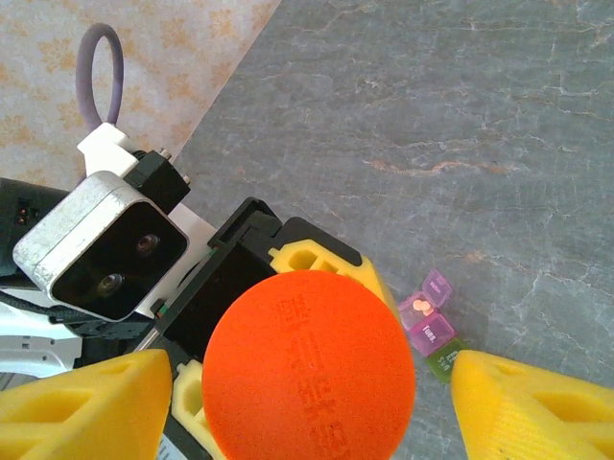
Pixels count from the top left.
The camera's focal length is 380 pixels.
> Assess if the embossed round cap at x=307, y=375 is at a larger distance from the camera than the containers at x=432, y=325. Answer in JSON.
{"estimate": false}
> hey which is further back, the spot at pixel x=559, y=101 or the spot at pixel x=296, y=429
Answer in JSON.
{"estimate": "spot at pixel x=559, y=101"}
> Looking at this photo, would you say the spot at pixel x=113, y=435 is nearer to the camera than the spot at pixel x=193, y=54? Answer in JSON.
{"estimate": true}
> Looking at this photo, what's the depth of the spot at pixel x=254, y=365? Answer in centimeters. Answer in JSON.
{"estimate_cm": 8.7}
> Is the spot at pixel x=594, y=379 or the spot at pixel x=526, y=29 the nearer one? Answer in JSON.
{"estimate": "spot at pixel x=594, y=379"}
